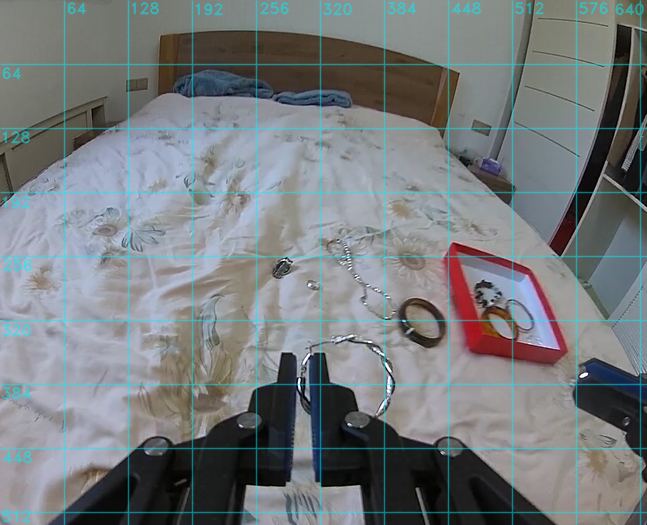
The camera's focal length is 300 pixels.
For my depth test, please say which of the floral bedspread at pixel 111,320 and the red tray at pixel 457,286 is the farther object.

The red tray

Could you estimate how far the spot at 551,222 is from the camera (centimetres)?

~138.4 centimeters

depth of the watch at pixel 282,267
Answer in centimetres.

~43.6 centimeters

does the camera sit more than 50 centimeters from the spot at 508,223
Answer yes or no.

Yes

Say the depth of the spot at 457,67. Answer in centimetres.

~154.7 centimeters

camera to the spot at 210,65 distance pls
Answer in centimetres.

~144.2 centimeters

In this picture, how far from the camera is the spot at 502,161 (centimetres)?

~185.1 centimeters

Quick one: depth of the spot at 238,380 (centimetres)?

~28.5 centimeters

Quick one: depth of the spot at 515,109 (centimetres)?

~163.8 centimeters

